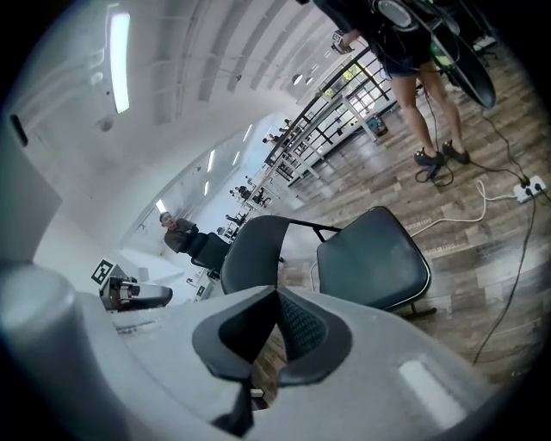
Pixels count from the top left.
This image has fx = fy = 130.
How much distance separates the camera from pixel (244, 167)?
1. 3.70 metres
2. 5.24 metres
2
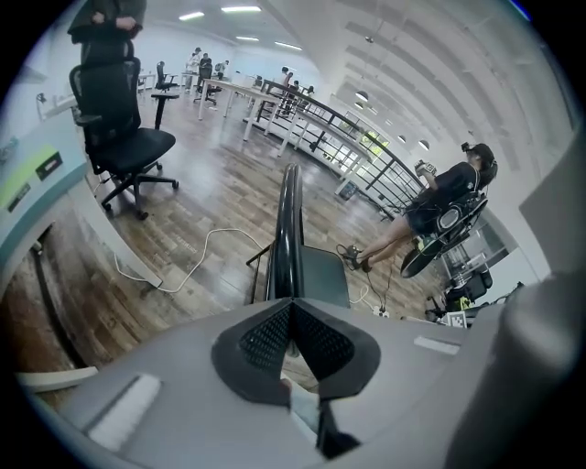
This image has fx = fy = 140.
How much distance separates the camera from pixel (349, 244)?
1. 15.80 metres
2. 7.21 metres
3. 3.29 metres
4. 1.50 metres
4
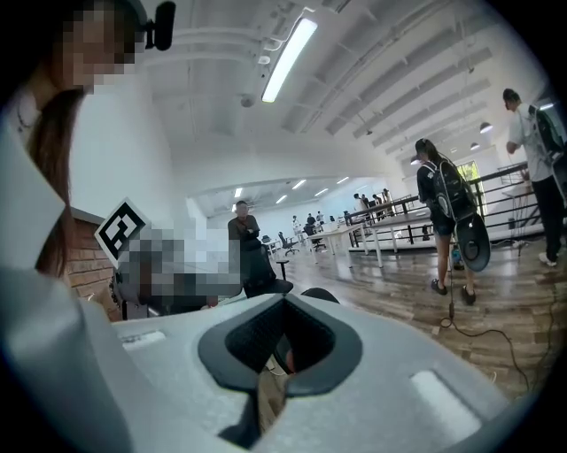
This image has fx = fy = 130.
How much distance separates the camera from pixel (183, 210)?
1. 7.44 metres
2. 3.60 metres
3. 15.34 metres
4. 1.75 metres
4
